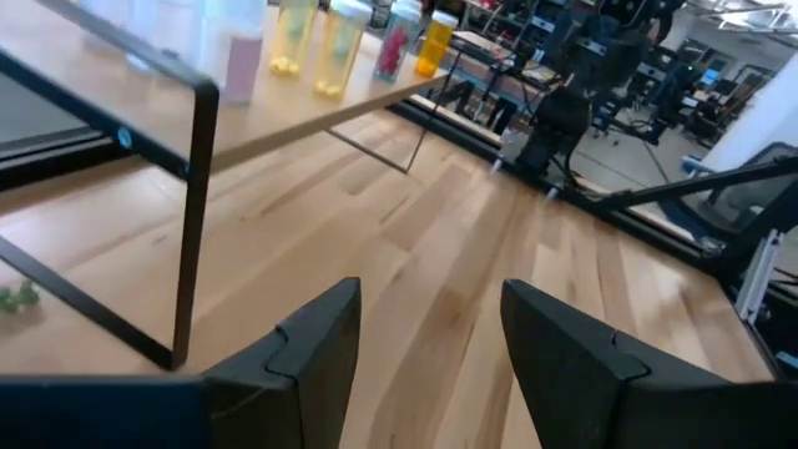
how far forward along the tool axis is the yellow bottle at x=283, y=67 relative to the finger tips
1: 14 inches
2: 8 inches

2

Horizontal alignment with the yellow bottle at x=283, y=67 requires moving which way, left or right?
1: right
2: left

2

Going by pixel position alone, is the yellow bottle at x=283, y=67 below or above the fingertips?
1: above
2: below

1

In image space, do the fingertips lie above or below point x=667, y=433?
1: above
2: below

1

